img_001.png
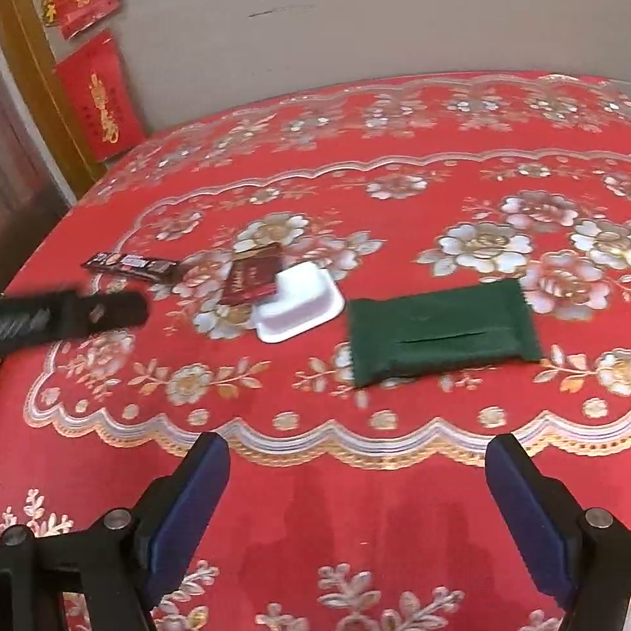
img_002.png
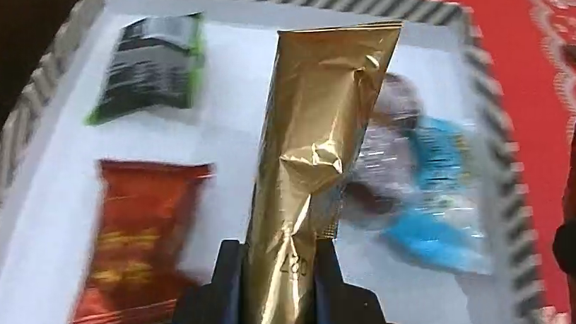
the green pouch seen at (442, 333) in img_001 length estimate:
96 millimeters
